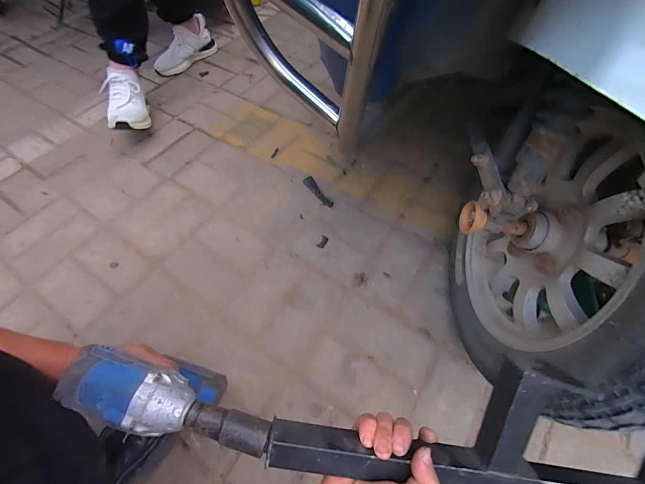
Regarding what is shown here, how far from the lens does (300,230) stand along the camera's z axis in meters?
0.740

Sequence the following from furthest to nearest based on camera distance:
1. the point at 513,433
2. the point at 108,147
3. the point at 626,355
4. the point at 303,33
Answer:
the point at 303,33 > the point at 108,147 > the point at 513,433 > the point at 626,355

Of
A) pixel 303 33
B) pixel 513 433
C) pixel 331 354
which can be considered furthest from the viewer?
pixel 303 33

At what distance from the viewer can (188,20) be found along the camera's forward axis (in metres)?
1.082

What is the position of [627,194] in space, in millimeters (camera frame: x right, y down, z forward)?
(316, -49, 321)

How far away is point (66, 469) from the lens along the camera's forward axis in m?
0.331

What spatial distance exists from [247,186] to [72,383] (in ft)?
2.026

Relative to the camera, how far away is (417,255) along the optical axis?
692 mm

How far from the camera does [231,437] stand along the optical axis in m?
0.291

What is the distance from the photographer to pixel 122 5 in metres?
0.776

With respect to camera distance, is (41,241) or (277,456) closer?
(277,456)

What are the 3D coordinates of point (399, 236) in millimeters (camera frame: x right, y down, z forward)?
(179, -13, 722)

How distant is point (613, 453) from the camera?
1.595 feet

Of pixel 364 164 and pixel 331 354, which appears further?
pixel 364 164

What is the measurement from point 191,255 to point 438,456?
23.86 inches

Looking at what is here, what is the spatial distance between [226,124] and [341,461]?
0.938m

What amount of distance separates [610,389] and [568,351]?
0.178ft

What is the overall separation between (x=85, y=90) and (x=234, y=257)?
0.922 metres

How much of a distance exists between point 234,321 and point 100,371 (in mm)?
318

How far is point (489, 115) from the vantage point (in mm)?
857

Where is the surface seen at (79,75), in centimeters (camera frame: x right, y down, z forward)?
(-90.9, -62.3, 115.5)

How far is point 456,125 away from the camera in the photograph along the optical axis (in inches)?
35.19

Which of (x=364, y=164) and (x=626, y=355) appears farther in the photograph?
(x=364, y=164)
